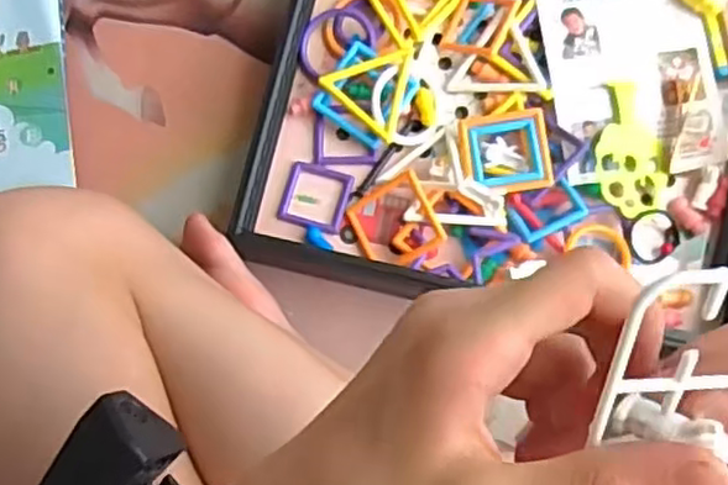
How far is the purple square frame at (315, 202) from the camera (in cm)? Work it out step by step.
Edge pixels: (284, 188), (345, 208)
Actual size ~ 4.0 cm
Size in the image = sqrt((345 - 284)**2 + (208 - 188)**2) = 64 px
Focal length ~ 780 px
Depth = focal length * actual size / size in the image = 780 * 4.0 / 64 = 48.8 cm
